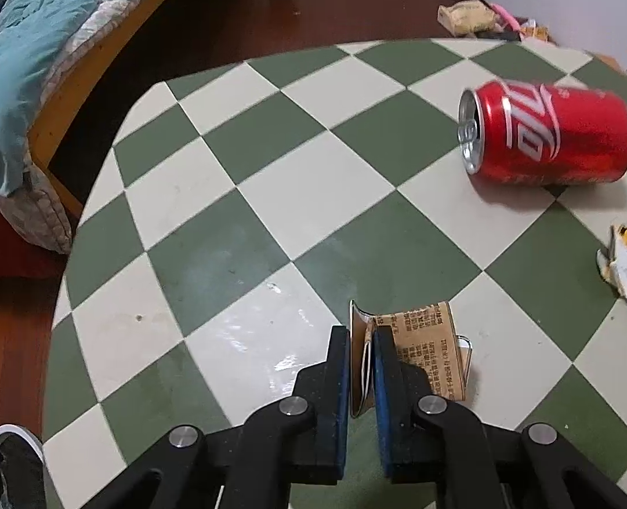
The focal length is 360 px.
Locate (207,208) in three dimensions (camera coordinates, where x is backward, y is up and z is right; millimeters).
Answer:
(-239, 31, -74)

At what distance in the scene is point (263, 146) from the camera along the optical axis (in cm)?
25.8

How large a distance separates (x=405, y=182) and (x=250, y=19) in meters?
1.496

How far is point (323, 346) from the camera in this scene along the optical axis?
0.593 feet

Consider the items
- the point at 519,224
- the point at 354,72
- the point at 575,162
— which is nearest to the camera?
the point at 575,162

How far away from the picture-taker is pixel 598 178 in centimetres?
16.8

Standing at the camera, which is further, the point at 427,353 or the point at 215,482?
the point at 427,353

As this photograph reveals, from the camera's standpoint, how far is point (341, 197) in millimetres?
223

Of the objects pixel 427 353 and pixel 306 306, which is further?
pixel 306 306

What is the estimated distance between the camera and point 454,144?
0.228m

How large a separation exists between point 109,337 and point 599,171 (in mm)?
333

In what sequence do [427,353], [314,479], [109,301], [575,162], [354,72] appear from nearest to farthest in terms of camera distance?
[314,479] → [427,353] → [575,162] → [109,301] → [354,72]

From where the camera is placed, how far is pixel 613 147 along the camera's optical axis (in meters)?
0.148

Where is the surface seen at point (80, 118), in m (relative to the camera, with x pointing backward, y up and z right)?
(-1.172, 0.541, -0.987)

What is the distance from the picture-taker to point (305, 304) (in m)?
0.194

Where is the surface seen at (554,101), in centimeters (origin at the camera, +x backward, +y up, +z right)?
(-15.2, 8.6, 13.2)

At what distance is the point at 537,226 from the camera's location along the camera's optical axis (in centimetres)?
18.7

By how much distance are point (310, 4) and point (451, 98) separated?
1432mm

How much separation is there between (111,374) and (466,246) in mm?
234

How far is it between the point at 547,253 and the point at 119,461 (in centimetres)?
28.9

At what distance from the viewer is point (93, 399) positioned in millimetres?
188

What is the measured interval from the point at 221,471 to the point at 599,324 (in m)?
0.201
